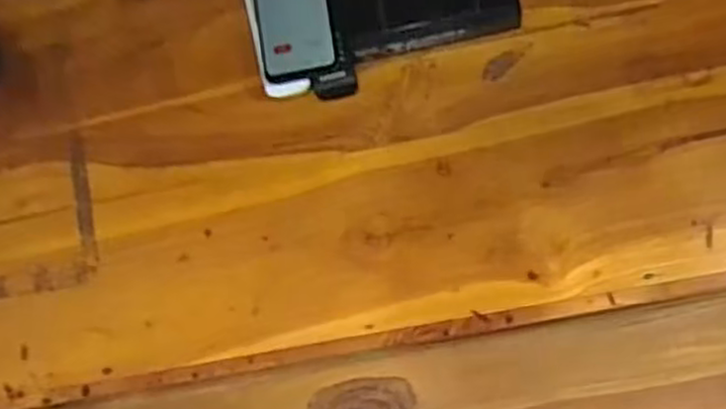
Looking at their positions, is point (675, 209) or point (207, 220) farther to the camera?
point (207, 220)

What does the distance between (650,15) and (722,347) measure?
361mm

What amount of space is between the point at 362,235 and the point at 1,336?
37.9 centimetres

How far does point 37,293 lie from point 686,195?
657 mm

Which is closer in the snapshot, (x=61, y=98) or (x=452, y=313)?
(x=452, y=313)

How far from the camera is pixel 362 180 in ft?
2.440

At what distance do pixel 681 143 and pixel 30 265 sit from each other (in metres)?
0.664

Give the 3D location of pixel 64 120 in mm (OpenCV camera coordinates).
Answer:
(-300, -83, 804)

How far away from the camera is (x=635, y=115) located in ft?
2.324

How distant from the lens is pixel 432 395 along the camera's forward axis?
0.810 metres

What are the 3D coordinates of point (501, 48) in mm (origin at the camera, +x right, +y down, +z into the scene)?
(139, -153, 730)

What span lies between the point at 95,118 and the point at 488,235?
16.41 inches

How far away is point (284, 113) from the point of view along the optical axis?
2.498 ft

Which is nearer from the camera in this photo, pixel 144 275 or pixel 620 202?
pixel 620 202

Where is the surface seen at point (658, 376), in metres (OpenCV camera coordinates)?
(0.327, 0.190, 0.768)

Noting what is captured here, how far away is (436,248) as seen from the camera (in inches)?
28.19

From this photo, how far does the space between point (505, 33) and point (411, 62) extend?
0.097m

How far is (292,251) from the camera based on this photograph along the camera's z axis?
0.736 m

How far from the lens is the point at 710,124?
687mm

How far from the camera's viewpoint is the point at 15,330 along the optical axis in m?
0.780

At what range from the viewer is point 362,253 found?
0.728m
